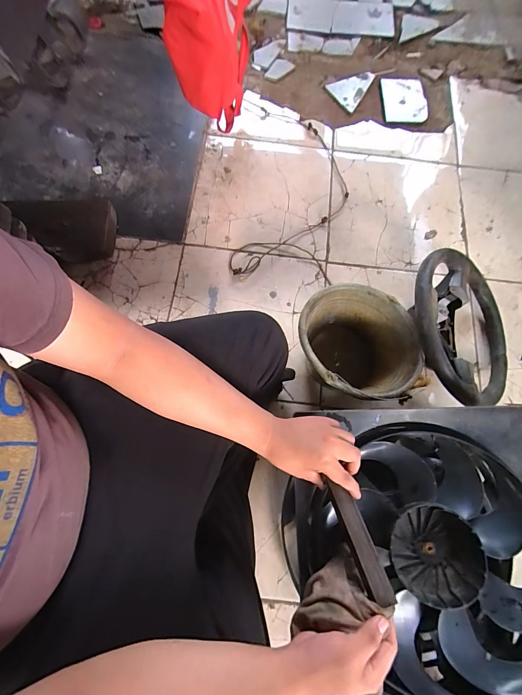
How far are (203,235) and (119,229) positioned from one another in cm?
22.2

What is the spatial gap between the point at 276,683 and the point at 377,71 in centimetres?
138.7

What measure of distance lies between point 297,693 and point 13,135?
131.0cm

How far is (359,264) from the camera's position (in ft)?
2.712

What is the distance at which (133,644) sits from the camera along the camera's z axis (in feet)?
1.242

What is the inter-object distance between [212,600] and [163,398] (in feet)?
1.017

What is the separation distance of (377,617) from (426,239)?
837 millimetres

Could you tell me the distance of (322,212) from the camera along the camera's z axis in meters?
0.848

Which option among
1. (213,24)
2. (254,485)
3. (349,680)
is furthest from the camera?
(254,485)

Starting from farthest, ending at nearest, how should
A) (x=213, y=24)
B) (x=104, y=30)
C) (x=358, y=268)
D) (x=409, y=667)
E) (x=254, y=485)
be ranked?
(x=104, y=30) > (x=358, y=268) > (x=254, y=485) > (x=213, y=24) > (x=409, y=667)

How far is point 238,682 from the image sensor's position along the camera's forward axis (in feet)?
1.157

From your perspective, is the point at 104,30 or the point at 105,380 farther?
the point at 104,30

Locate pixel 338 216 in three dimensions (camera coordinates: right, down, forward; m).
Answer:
(0.215, -0.366, 0.850)

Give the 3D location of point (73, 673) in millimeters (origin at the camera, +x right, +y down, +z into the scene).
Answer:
(-206, 359, 335)

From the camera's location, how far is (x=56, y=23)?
420 millimetres

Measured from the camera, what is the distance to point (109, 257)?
763 mm

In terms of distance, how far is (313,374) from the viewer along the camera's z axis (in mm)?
743

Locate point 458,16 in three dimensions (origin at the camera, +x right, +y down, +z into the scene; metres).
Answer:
(0.557, -0.935, 0.862)

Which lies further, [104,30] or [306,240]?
[104,30]

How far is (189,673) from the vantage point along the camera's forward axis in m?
0.355

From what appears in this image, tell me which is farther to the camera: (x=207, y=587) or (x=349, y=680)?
(x=207, y=587)

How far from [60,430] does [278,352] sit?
12.39 inches

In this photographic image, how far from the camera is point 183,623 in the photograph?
0.403 m
